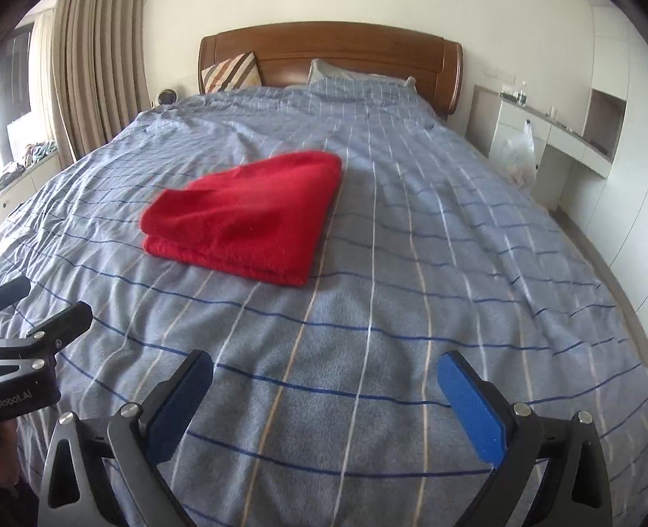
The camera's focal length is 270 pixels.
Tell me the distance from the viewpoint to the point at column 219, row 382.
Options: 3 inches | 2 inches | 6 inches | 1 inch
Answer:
6 inches
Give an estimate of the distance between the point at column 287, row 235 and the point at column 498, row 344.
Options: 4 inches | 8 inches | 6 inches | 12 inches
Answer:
8 inches
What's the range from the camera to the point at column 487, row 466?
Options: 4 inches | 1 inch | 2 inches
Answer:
4 inches
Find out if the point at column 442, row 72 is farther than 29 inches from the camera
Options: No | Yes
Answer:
Yes
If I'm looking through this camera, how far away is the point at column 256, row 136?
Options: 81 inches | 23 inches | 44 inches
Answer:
23 inches
